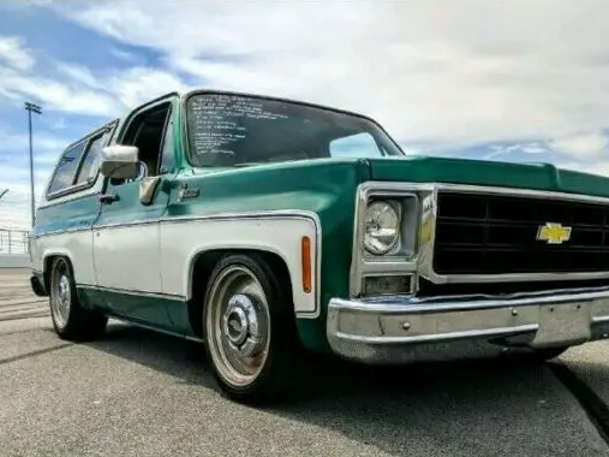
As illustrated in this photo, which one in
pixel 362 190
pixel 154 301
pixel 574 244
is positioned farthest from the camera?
pixel 154 301

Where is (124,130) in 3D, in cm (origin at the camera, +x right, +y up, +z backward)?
(-138, 75, -532)

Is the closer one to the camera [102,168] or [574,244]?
[574,244]

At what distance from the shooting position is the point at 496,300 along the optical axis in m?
3.09

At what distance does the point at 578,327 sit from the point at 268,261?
5.04ft

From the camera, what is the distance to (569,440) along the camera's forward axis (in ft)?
9.37

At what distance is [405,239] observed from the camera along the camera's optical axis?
3.01 m

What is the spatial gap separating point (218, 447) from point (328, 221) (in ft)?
3.37

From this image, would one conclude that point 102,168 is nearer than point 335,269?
No

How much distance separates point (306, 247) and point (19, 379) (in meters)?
2.26

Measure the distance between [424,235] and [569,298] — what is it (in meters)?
0.89

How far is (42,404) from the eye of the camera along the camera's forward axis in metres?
3.55

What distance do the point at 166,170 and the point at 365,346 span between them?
2067mm

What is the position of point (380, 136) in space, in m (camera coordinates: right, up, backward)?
(0.56, 0.68, -5.14)

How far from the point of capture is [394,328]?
2.81 meters

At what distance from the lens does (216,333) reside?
12.3 feet

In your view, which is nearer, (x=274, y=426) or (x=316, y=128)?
(x=274, y=426)

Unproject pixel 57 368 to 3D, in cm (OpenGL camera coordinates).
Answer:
(-163, -92, -456)

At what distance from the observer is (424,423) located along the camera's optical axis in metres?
3.10

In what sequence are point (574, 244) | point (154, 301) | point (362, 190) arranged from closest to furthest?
point (362, 190)
point (574, 244)
point (154, 301)

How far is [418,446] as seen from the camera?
2.79 m

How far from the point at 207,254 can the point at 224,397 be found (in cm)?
77

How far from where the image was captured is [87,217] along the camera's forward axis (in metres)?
5.43
